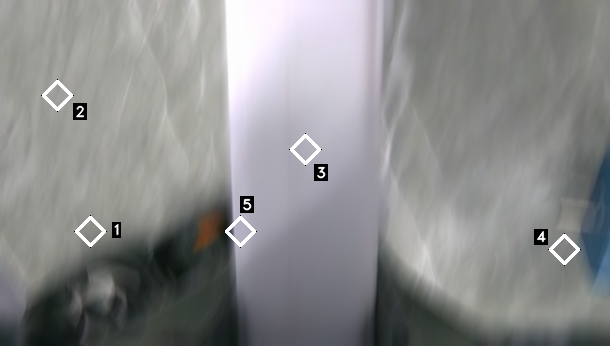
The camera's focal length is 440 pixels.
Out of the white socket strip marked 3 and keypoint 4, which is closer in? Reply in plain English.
The nearer one is the white socket strip marked 3.
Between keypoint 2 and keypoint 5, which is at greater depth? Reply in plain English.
Keypoint 2 lies farther out.
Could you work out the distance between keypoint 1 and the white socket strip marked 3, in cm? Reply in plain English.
The distance is about 34.7 centimeters.
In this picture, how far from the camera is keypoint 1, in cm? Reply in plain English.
Somewhere near 37.5 centimeters.
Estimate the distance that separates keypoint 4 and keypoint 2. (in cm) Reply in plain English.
Close to 37.1 centimeters.
